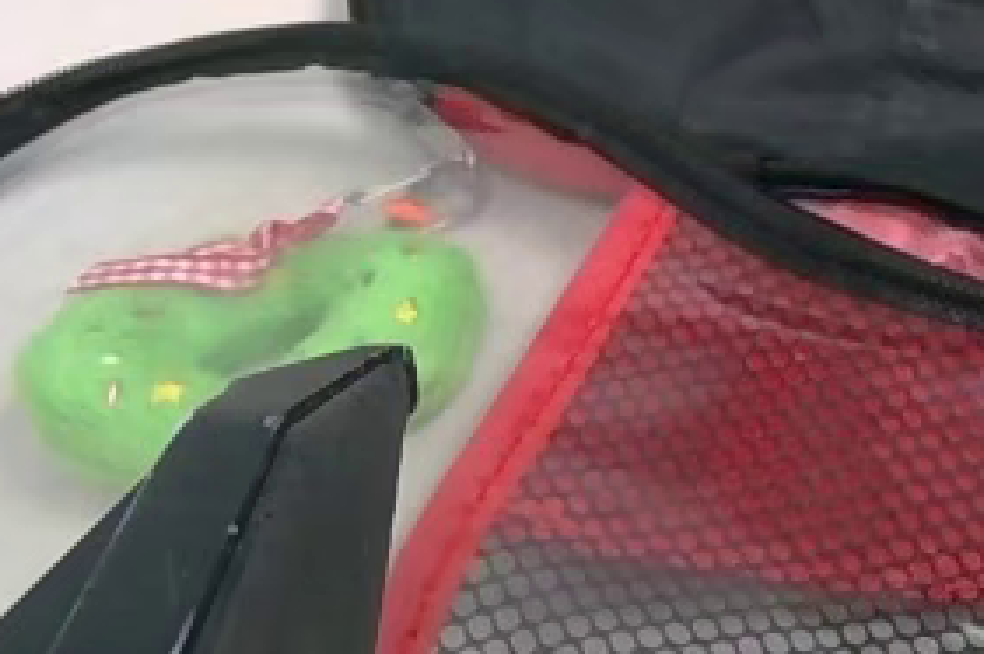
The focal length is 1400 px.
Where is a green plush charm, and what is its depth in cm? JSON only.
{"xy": [148, 337], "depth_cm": 23.9}
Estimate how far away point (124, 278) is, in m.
0.254
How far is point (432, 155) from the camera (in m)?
0.283
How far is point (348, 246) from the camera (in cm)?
25.8
